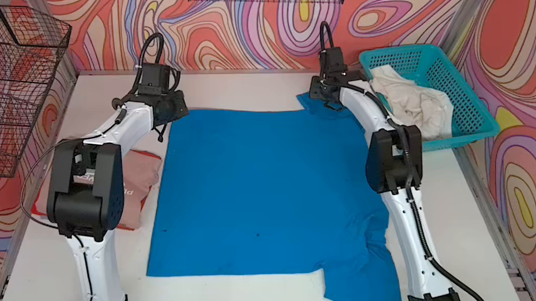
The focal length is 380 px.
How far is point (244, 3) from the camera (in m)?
1.107
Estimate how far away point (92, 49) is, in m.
1.208
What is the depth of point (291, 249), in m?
0.859
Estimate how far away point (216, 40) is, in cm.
119.9
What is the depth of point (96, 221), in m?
0.534
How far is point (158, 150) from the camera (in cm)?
104.0
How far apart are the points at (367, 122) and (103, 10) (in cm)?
79.8
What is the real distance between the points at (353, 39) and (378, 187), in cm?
60.0
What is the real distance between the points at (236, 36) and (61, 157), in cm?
75.4
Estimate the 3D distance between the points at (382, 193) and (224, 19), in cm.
67.2
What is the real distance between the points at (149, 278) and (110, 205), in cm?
37.8
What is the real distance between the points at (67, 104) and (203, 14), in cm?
51.4
